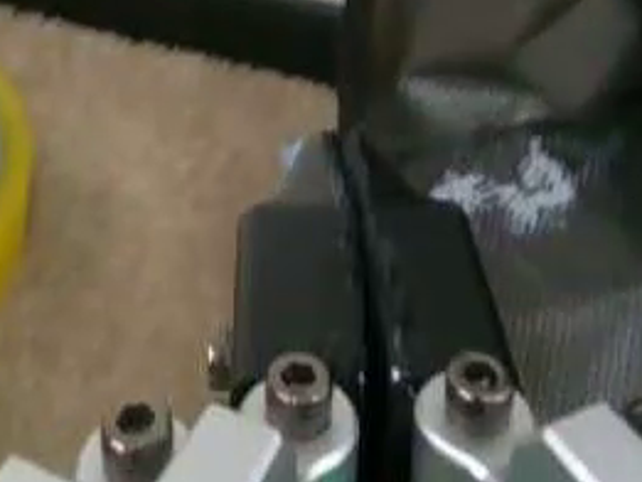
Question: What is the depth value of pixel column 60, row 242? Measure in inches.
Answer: 16.9in

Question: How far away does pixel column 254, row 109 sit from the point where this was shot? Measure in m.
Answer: 0.525m

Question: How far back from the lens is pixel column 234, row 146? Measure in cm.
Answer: 50.5cm

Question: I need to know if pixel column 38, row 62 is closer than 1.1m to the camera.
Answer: yep

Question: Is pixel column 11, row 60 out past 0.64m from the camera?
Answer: nope

